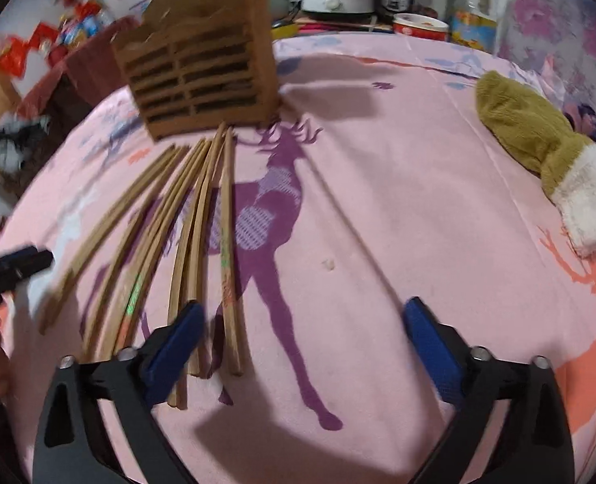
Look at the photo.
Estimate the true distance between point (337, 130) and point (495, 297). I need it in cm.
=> 16.5 centimeters
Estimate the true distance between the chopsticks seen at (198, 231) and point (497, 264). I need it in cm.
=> 18.1 centimeters
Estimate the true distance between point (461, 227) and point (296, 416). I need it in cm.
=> 13.4 centimeters
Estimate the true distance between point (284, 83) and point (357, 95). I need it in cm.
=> 9.4 centimeters
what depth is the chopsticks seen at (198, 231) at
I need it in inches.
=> 5.8 inches
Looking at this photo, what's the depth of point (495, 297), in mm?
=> 101 millimeters
